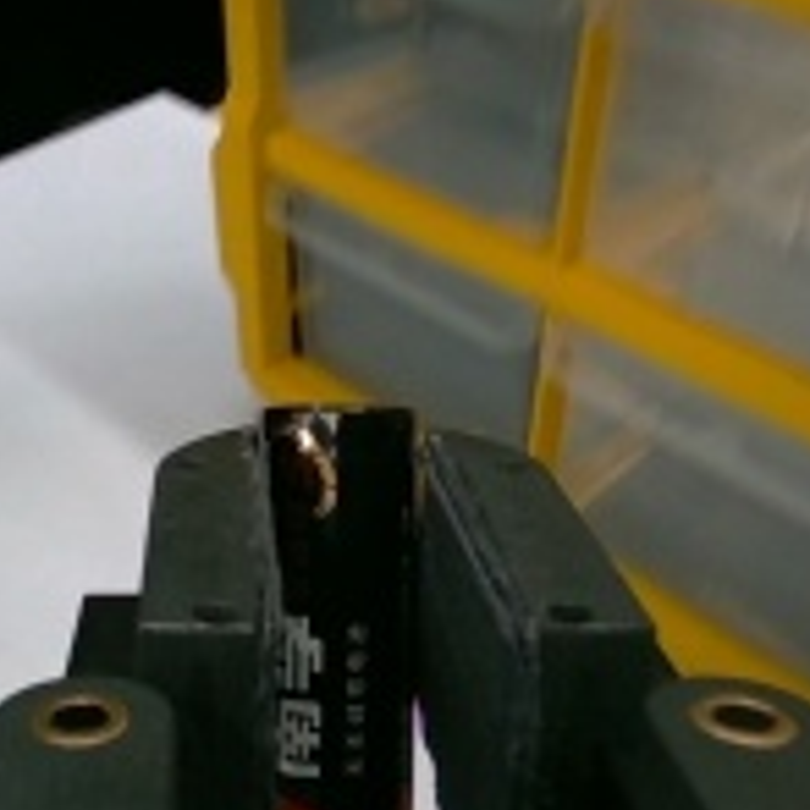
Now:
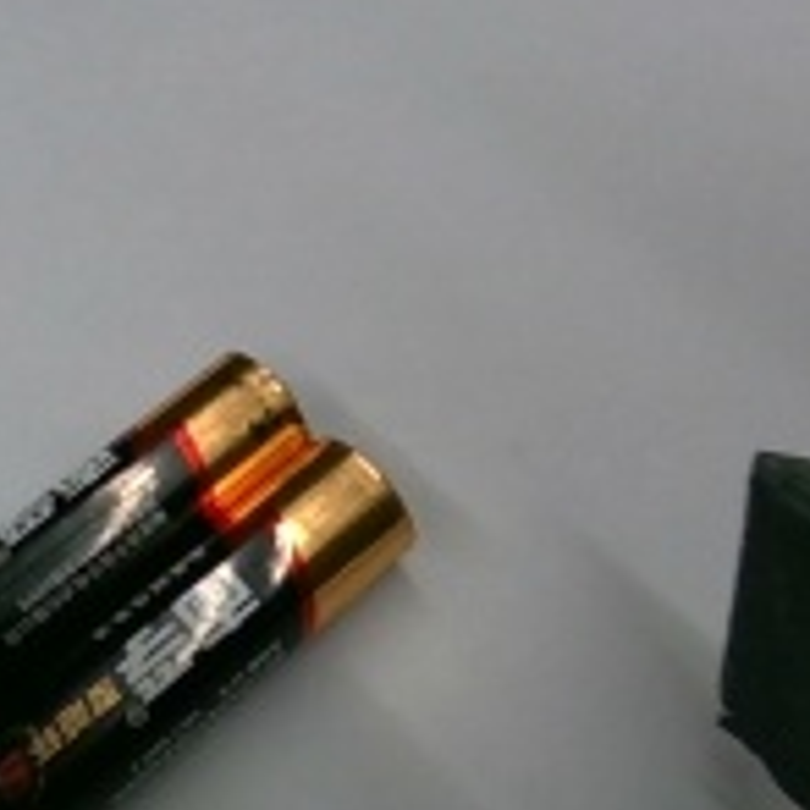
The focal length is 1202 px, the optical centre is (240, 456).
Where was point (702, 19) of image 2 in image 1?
hidden
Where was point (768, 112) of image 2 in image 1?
out of view
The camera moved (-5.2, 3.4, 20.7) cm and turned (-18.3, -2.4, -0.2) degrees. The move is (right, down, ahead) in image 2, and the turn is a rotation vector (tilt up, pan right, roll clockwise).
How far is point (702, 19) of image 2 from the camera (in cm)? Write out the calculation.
Same point in image 1: hidden, so can't triangulate
Depth by eye ≈ 15.5 cm
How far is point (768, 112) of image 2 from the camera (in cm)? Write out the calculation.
Same point in image 1: out of view, so can't triangulate
Depth by eye ≈ 14.5 cm
